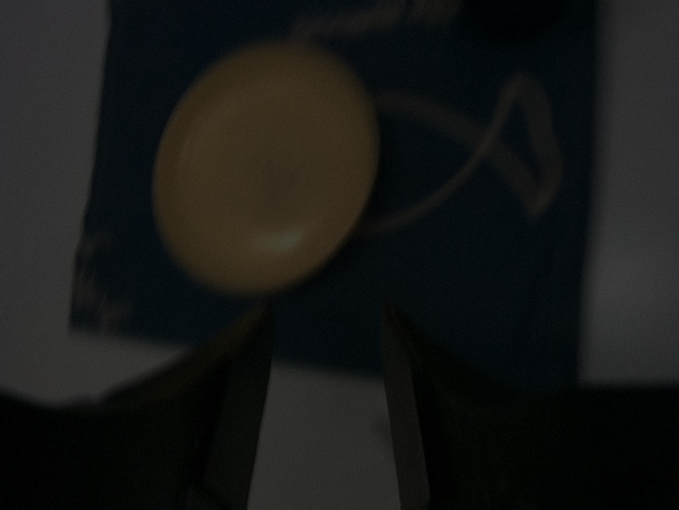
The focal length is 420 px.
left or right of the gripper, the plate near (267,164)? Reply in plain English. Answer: Pretty sure it's left.
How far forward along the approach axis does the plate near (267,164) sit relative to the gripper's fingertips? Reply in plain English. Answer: The plate near (267,164): 8.2 in.
